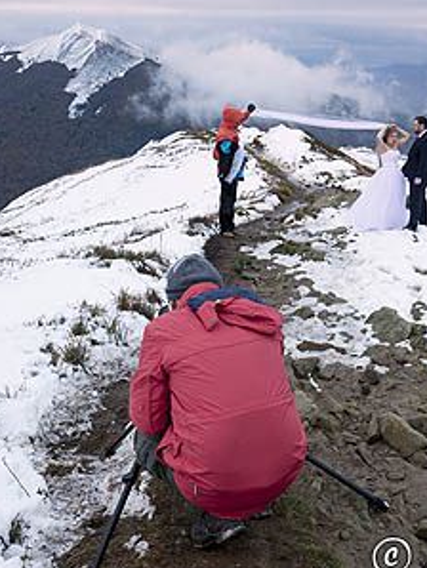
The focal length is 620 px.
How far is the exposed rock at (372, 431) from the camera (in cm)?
748.4
